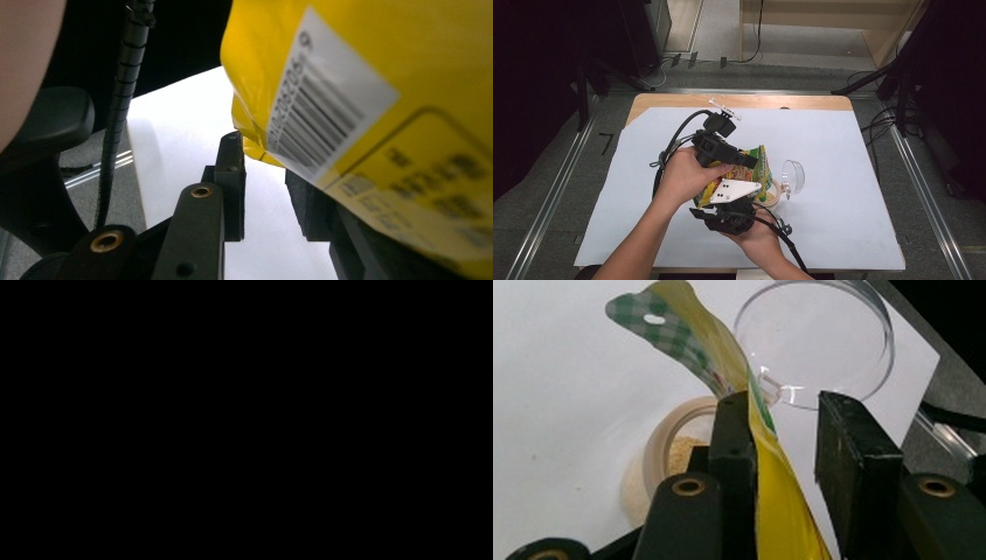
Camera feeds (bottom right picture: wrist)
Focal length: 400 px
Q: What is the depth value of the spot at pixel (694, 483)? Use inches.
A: 3.0 in
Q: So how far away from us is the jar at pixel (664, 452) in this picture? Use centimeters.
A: 20.5 cm
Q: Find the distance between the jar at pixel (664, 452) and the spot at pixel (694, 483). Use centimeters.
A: 13.3 cm
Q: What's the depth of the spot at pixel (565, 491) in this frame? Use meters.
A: 0.264 m
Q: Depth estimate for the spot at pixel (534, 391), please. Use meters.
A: 0.275 m
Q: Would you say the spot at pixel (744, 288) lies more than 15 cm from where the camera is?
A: Yes
